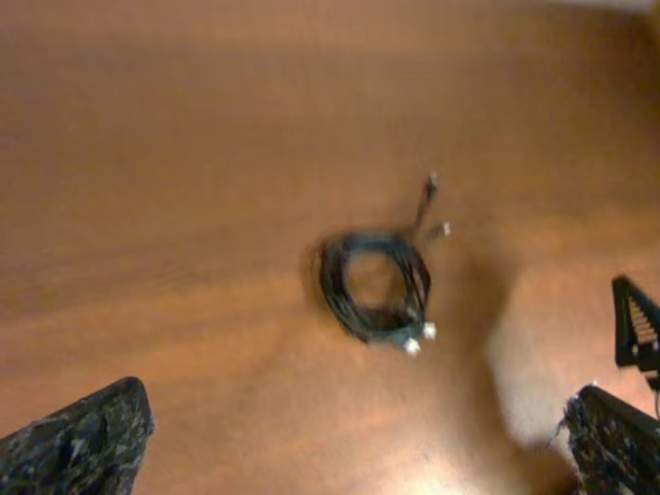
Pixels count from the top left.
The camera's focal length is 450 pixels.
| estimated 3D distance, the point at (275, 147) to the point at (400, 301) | 218 millimetres. |
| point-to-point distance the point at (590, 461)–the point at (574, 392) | 514 millimetres. |
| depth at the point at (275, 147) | 500 millimetres. |
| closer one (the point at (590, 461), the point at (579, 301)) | The point at (590, 461). |
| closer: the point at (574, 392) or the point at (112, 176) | The point at (112, 176). |
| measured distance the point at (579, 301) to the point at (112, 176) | 568 millimetres. |
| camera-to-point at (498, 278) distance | 536 millimetres. |
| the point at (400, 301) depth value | 484 millimetres. |
